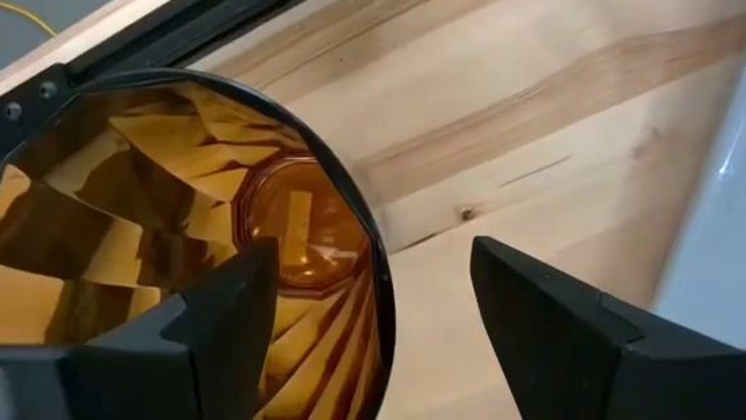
The arm's lateral step to align the jaws with the cup at [151, 246] is 0.09 metres left.
Aiming the tool tip at the black frame rail at [178, 19] without moving forward requires 0.08 metres left and 0.06 metres up.
Looking down the gripper's axis, the fingertips are behind the cup at [151, 246] by 0.07 metres.
From the look of it, the black frame rail at [178, 19] is 0.18 metres from the camera.
